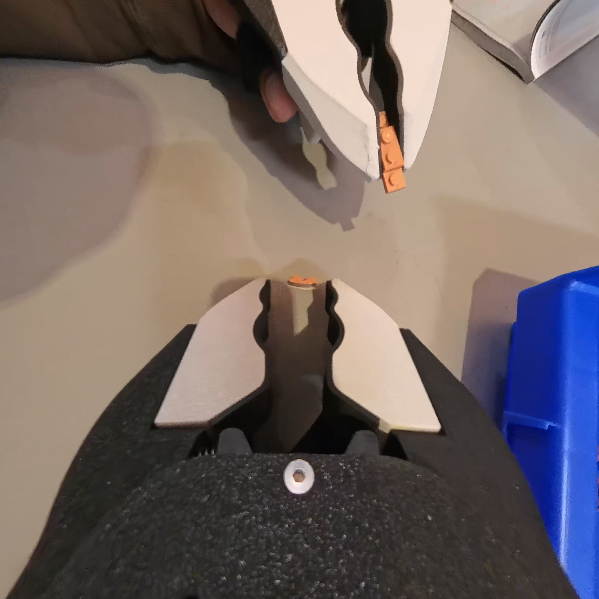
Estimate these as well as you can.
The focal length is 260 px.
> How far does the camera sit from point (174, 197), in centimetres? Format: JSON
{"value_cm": 17.2}
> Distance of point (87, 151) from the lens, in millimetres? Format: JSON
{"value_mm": 178}
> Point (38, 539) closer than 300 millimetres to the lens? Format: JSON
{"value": true}
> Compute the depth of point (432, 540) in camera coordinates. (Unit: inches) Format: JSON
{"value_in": 1.7}
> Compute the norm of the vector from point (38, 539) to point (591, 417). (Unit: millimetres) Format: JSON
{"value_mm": 252}
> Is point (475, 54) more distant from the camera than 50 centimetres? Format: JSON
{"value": false}
